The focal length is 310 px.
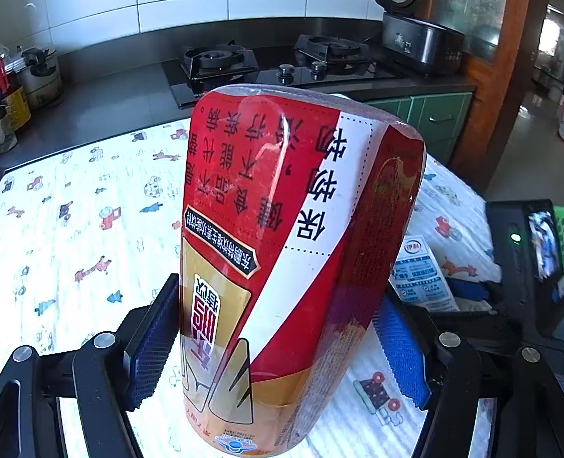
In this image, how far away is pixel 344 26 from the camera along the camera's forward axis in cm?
110.7

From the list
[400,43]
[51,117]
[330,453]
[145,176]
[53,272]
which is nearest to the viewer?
[330,453]

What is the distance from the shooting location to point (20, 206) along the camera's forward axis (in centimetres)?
37.0

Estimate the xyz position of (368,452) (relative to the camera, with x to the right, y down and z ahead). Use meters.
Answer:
(0.070, 0.186, 0.196)

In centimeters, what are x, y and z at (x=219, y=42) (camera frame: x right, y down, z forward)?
(-22.8, -67.3, 95.2)

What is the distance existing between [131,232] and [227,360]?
1.042ft

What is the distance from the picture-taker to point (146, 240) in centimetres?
34.5

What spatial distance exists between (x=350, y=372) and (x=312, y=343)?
20.3cm

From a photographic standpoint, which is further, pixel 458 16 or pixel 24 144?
pixel 458 16

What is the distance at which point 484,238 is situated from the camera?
14.29 inches

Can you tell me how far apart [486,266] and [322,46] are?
2.768 ft

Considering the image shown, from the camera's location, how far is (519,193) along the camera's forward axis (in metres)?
1.720

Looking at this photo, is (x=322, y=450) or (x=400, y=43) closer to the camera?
(x=322, y=450)

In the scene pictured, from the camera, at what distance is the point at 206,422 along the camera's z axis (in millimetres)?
102

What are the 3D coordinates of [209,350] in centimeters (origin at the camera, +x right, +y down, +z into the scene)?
(-2.2, 3.8, 8.9)

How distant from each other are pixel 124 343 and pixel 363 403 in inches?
8.84

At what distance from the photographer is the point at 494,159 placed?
1.186 meters

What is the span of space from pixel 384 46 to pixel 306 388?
1.204m

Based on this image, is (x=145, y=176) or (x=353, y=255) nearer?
(x=353, y=255)

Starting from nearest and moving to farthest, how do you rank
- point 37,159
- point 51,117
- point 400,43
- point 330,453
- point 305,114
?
point 305,114 → point 330,453 → point 37,159 → point 51,117 → point 400,43

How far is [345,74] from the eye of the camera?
0.836 meters

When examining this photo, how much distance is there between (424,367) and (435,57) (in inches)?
43.76

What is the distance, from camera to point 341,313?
3.17 inches
